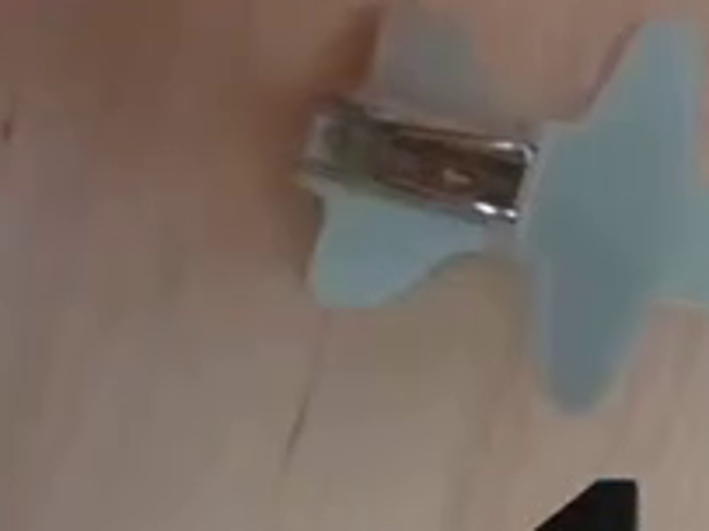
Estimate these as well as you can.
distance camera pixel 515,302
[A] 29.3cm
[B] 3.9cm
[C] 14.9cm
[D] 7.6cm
[C] 14.9cm
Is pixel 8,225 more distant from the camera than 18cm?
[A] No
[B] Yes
[A] No
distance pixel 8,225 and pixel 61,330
1.3cm.
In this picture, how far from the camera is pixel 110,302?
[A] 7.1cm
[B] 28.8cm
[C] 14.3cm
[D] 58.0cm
[C] 14.3cm
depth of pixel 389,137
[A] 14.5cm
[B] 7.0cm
[A] 14.5cm
